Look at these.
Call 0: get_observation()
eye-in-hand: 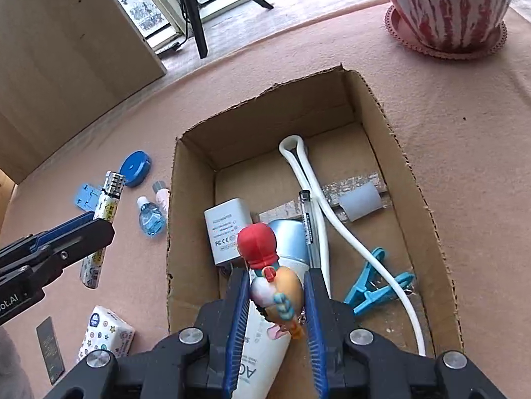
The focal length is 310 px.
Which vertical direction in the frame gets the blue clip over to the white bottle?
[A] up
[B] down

B

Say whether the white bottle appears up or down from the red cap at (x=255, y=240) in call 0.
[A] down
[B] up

A

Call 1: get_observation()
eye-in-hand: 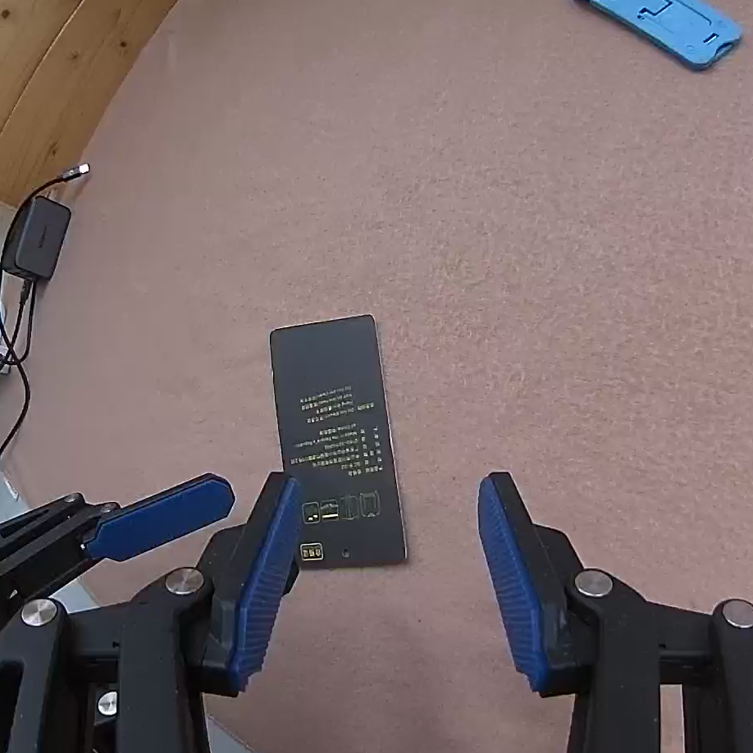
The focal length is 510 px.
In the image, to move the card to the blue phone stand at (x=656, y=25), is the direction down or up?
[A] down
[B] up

B

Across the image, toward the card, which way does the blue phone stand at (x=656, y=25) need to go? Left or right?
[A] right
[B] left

B

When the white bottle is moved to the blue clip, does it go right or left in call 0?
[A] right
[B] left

A

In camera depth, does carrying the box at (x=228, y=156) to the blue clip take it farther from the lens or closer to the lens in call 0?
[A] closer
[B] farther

A

